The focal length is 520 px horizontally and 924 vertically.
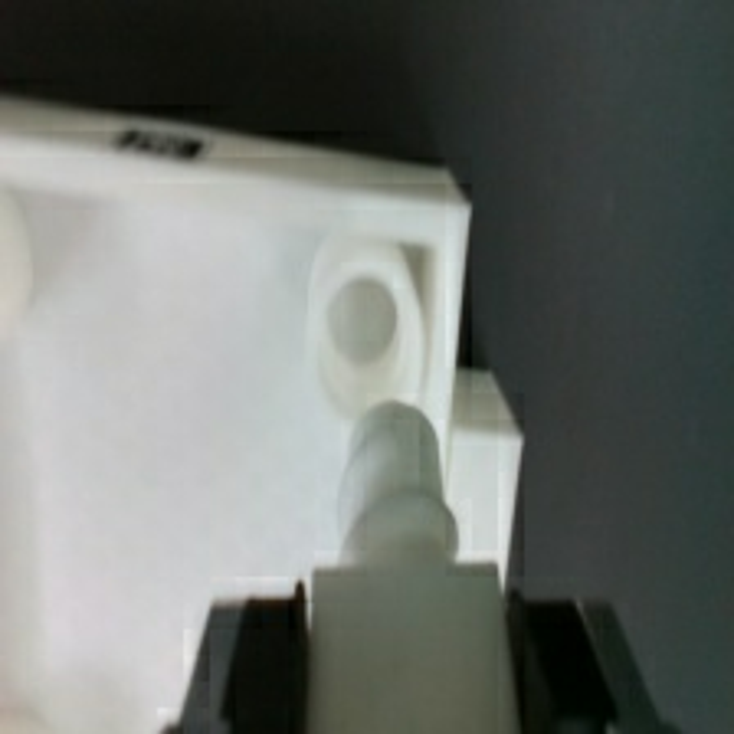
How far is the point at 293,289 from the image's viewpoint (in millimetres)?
164

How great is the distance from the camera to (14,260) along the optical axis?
0.153 m

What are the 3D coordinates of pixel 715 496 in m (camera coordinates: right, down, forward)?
(0.132, 0.029, 0.199)

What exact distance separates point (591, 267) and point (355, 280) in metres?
0.080

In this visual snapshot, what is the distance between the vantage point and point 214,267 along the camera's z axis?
0.161 m

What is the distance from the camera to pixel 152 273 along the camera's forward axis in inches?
6.29

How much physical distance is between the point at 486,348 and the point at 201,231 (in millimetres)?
96

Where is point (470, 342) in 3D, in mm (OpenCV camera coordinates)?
(34, -4, 177)

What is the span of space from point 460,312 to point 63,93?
0.126 meters

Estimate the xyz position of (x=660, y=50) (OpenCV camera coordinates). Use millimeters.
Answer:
(90, -55, 163)

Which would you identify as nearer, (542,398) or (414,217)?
(414,217)

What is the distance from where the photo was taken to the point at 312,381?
0.560ft

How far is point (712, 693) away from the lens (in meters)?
0.220

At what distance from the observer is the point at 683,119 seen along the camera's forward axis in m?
0.168

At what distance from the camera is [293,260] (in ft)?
0.533

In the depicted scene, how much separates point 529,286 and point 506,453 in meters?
0.036

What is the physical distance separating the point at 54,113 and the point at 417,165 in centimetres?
10.6

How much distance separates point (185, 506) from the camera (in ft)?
0.577

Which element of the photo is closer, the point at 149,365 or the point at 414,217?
the point at 414,217

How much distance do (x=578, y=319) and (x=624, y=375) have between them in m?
0.022

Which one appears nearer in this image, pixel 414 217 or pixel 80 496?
pixel 414 217
